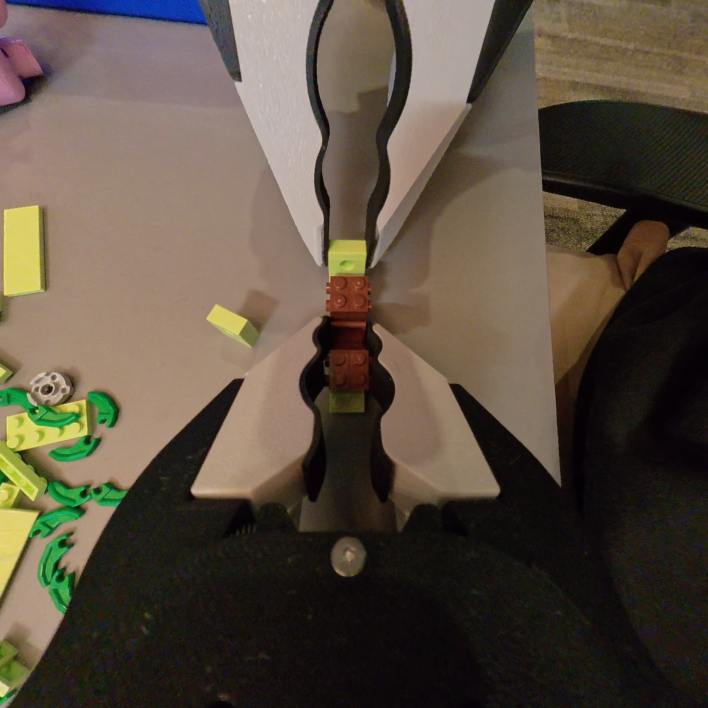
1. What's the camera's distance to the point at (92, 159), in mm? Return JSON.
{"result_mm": 166}
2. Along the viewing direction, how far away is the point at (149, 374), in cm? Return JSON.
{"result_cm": 14.3}
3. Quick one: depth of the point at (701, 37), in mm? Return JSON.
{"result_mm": 1270}
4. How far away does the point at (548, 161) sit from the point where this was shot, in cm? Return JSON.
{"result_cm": 22.3}
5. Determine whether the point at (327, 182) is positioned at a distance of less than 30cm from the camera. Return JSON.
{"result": true}
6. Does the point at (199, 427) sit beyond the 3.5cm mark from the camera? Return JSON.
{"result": true}
